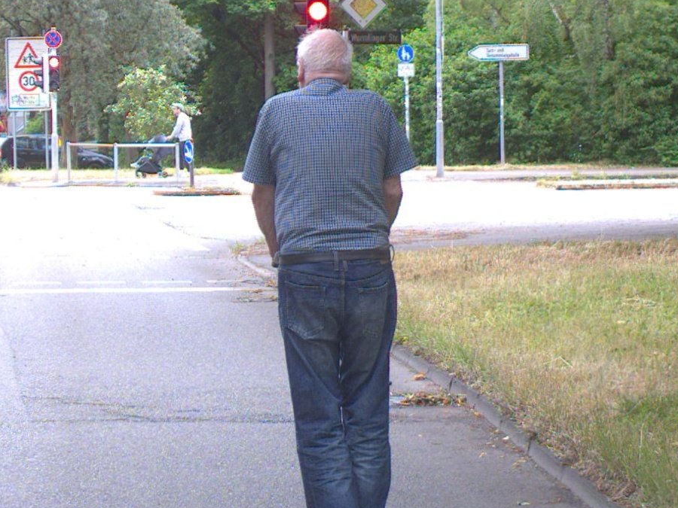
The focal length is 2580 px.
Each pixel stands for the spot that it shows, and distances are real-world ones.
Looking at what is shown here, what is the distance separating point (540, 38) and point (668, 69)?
4005 millimetres

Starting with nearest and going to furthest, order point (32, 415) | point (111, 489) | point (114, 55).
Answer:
point (111, 489) < point (32, 415) < point (114, 55)

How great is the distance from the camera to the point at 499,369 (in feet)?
49.1

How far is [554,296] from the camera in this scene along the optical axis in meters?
18.9

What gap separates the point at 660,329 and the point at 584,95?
46.5m

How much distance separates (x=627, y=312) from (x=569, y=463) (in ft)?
17.6

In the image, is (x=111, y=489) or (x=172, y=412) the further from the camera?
(x=172, y=412)

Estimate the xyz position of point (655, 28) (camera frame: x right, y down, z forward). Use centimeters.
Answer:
(759, -538, 6217)

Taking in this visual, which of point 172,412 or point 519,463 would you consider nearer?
point 519,463

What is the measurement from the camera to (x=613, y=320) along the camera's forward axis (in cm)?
1685

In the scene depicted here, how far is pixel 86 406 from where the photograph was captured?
586 inches

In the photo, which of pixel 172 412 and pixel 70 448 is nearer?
pixel 70 448

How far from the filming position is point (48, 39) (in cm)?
7098

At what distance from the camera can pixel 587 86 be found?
6194cm

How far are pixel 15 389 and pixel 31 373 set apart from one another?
4.15ft

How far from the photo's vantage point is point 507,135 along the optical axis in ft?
206

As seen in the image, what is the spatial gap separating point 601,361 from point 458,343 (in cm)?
220

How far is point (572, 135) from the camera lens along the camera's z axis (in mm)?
62251

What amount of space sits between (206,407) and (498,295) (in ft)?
16.9

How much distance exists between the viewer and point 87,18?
6932 cm

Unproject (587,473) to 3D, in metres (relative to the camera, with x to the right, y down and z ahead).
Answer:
(1.10, 0.96, 11.51)

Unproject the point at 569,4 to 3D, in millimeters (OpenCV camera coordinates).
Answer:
(5544, -5961, 62230)

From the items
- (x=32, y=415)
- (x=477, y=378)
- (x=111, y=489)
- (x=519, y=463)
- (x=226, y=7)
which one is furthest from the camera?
(x=226, y=7)
